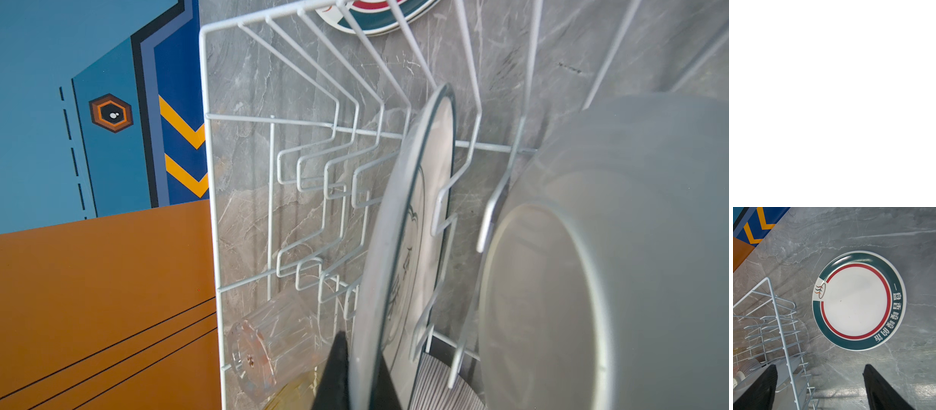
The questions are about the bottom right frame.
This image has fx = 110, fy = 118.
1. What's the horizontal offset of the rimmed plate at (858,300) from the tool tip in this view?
right: 7.8 centimetres
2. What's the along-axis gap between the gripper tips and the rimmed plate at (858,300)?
15.1 centimetres
